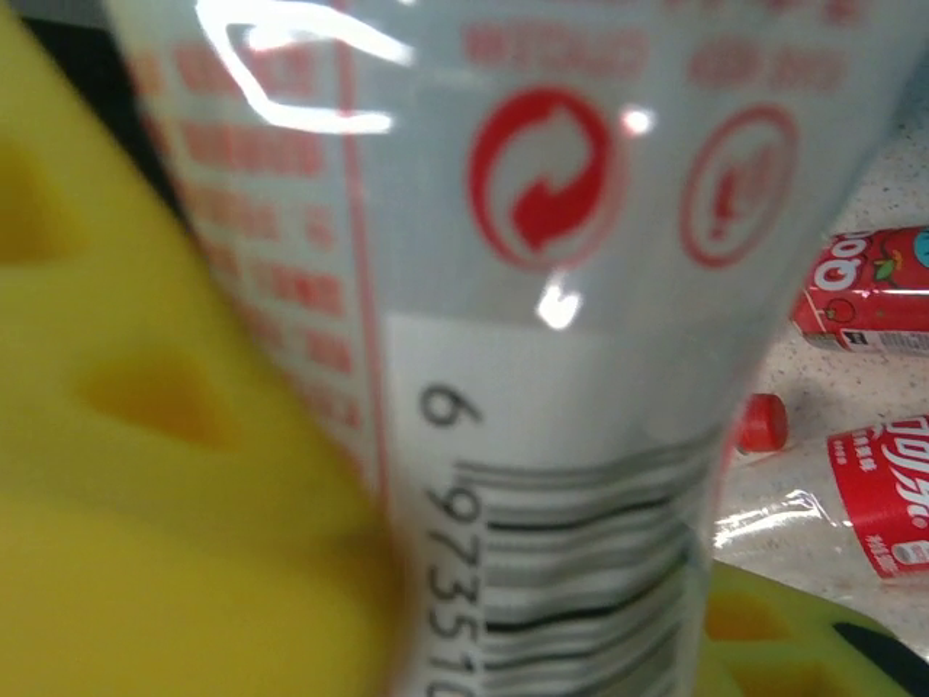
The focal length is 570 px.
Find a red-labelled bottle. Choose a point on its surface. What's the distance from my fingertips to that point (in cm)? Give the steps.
Where the fingertips would meet: at (475, 565), depth ≈ 9.3 cm
Red-labelled bottle: at (862, 304), depth ≈ 25.8 cm
Ahead = object depth - fingertip depth = 25.8 - 9.3 = 16.5 cm
Right of the fingertips ≈ 18.0 cm
Down from the fingertips ≈ -5.8 cm
Straight-line distance = √(ahead² + right² + down²) = √(16.5² + 18.0² + (-5.8)²) = 25.1 cm
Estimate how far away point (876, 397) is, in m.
0.29
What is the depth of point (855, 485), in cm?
22.4
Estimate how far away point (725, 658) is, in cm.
5.9
